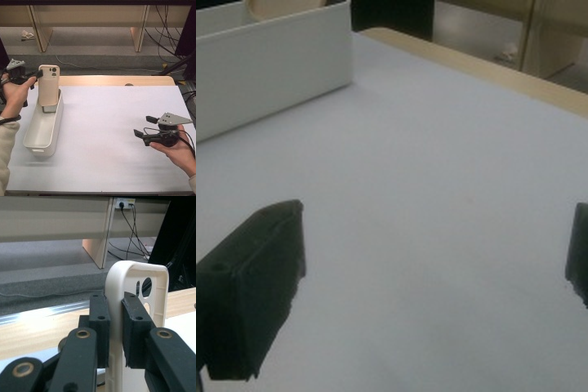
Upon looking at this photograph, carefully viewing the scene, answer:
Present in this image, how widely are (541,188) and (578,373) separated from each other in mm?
147

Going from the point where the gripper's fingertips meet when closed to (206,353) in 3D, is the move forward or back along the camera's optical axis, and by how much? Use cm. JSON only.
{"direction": "back", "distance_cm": 4.4}

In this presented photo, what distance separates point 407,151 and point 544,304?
0.18 meters

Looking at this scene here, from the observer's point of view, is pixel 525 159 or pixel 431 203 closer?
pixel 431 203

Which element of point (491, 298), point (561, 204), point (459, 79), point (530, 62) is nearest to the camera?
point (491, 298)

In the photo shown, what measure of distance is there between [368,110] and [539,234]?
0.755 feet

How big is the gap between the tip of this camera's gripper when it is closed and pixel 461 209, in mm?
164

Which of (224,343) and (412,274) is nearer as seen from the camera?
(224,343)

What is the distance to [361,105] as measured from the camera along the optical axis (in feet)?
1.32

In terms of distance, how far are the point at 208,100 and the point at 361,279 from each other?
236 millimetres

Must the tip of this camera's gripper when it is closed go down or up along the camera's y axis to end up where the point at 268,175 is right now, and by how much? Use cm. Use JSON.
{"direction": "up", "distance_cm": 2.7}

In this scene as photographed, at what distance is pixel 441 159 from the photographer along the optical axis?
321 millimetres

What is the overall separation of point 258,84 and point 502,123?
250 mm

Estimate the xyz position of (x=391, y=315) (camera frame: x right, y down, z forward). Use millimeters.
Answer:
(0, 71, 209)

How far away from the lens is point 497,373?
0.18 metres

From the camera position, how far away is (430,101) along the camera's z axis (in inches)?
15.81

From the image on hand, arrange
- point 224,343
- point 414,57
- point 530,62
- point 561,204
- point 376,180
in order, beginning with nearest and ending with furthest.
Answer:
point 224,343 → point 561,204 → point 376,180 → point 414,57 → point 530,62

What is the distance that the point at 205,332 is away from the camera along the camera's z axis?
6.6 cm

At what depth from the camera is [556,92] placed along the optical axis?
447 mm

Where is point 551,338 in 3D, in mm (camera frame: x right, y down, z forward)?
(88, 79, 191)

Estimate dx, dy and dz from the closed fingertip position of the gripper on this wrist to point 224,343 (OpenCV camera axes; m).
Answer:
(-0.044, 0.019, -0.045)

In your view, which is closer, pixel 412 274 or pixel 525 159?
pixel 412 274

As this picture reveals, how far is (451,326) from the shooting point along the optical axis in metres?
0.20

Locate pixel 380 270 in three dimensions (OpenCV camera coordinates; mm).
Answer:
(-8, 49, 234)

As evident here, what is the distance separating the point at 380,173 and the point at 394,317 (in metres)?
0.14

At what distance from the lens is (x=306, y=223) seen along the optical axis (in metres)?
0.27

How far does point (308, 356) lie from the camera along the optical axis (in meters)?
0.19
